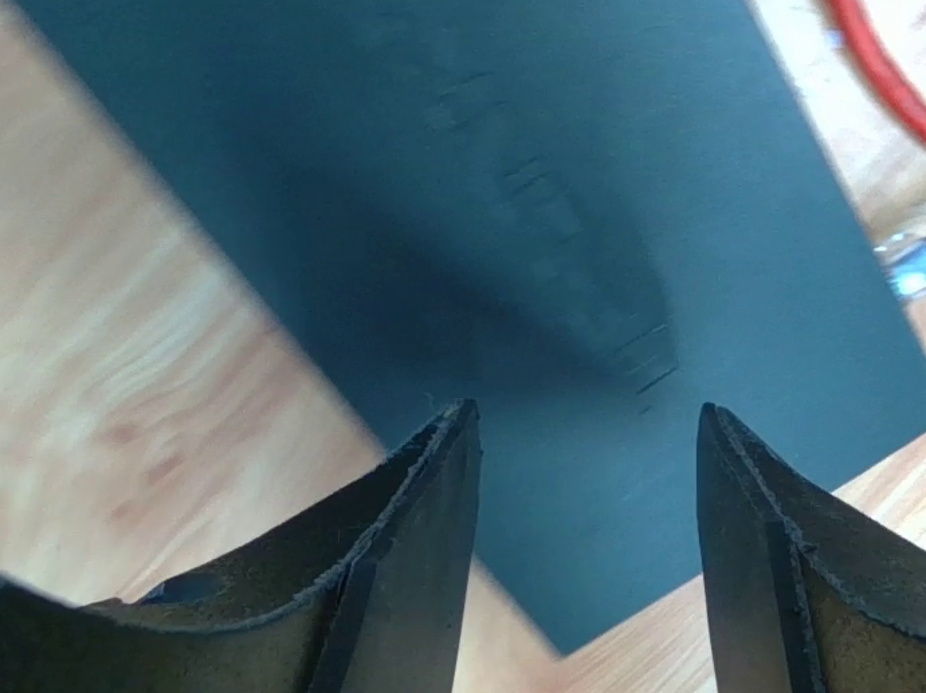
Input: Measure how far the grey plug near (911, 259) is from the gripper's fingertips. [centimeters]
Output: 7.9
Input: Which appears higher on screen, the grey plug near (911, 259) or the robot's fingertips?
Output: the grey plug near (911, 259)
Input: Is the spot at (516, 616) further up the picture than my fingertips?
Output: no
